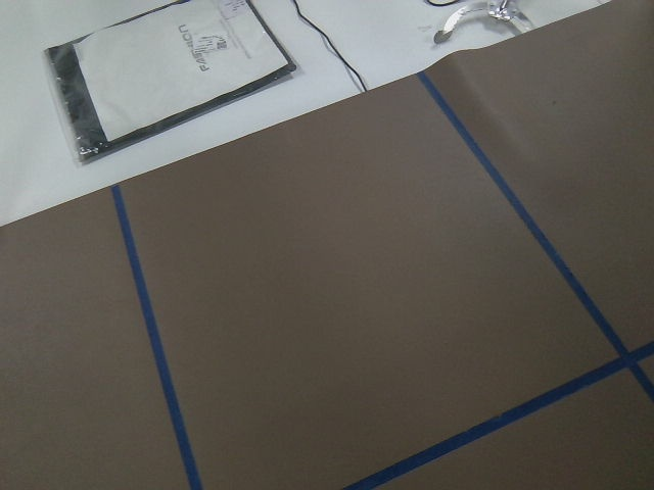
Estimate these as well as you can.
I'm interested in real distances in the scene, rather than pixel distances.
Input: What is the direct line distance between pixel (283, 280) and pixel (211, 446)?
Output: Around 169 millimetres.
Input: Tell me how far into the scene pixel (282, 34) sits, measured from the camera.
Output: 803 millimetres from the camera.
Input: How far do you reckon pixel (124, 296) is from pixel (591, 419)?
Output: They're about 458 millimetres apart.
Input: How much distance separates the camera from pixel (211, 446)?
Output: I'd estimate 424 millimetres.
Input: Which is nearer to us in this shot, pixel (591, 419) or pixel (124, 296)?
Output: The nearer one is pixel (591, 419).
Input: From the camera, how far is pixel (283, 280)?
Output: 490 millimetres from the camera.
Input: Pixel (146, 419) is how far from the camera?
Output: 438 millimetres from the camera.
